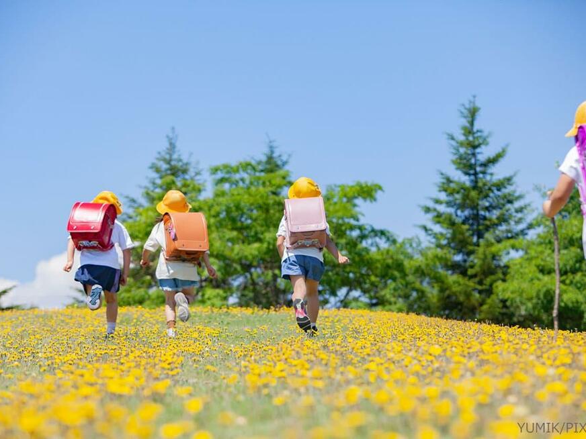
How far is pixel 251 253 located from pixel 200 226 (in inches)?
686

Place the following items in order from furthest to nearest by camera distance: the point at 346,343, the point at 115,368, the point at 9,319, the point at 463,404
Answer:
the point at 9,319, the point at 346,343, the point at 115,368, the point at 463,404

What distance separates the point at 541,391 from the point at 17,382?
4.16 metres

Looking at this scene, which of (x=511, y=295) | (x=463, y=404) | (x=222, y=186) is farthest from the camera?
(x=222, y=186)

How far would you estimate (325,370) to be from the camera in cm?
466

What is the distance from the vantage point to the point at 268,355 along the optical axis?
604 cm

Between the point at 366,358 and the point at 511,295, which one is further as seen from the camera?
the point at 511,295

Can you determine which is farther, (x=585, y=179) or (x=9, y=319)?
(x=9, y=319)

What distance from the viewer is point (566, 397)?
3362 mm

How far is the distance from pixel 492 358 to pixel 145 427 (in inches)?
110

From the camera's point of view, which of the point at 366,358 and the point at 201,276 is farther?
the point at 201,276

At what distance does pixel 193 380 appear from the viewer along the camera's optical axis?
202 inches

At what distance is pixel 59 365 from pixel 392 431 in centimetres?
424

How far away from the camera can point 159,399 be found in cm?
419

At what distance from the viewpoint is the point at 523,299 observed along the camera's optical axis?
2569cm

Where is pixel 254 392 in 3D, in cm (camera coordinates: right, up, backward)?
(-27, -122, -435)

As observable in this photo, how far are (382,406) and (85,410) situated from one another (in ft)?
5.42

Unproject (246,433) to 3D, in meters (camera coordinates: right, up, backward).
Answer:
(-0.24, -1.13, -3.28)

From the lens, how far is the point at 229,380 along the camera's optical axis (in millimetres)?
4597

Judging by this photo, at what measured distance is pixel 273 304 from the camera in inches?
1143

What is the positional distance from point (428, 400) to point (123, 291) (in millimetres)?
31599

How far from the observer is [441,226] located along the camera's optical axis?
1357 inches

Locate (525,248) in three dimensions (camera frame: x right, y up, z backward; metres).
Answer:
(10.97, -1.35, -29.12)
